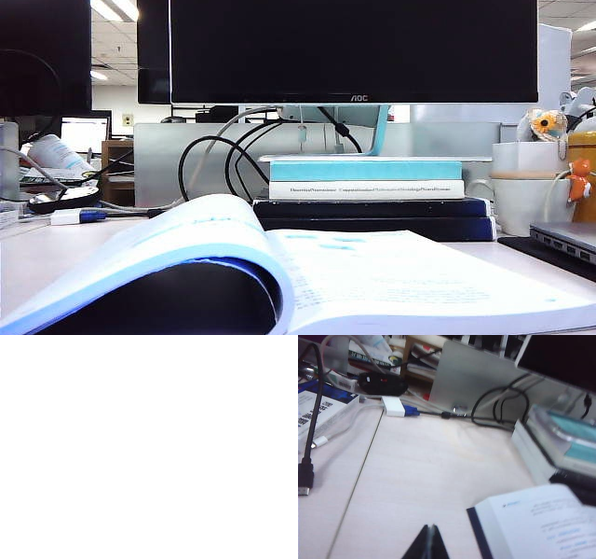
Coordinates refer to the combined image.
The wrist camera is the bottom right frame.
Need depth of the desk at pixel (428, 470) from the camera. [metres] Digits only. 0.348
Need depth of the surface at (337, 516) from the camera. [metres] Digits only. 0.234
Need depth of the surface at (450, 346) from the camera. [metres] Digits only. 0.472
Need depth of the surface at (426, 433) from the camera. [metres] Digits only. 0.440
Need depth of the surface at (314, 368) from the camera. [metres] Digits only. 0.446
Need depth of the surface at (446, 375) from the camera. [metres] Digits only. 0.510
